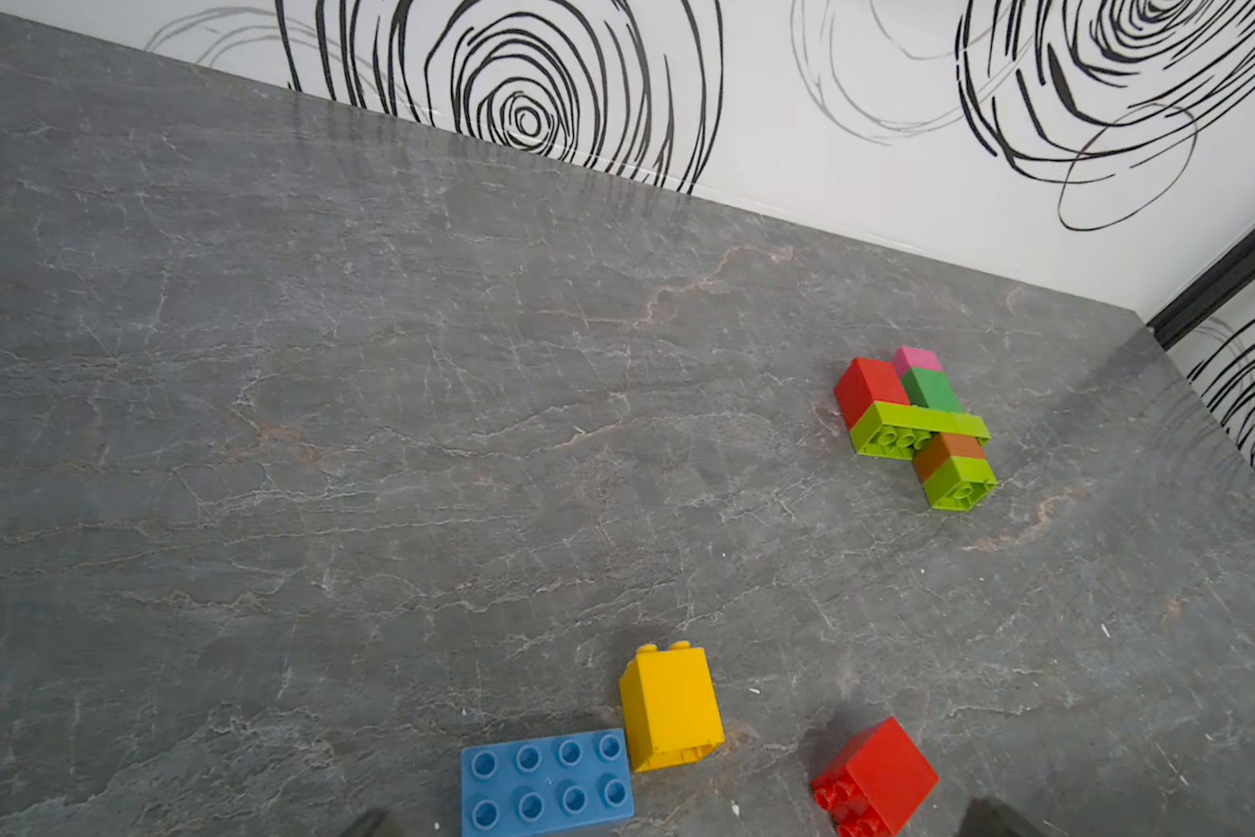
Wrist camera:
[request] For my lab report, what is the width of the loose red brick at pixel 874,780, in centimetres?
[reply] approximately 4.9 centimetres
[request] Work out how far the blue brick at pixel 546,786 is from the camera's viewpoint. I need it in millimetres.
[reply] approximately 230 millimetres
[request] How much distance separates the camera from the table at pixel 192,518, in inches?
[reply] approximately 10.1 inches
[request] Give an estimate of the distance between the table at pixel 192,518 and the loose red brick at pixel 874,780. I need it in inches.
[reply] approximately 12.2 inches
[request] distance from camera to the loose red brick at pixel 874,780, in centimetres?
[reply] approximately 26.2 centimetres
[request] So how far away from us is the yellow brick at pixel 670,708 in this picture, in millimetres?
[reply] approximately 250 millimetres
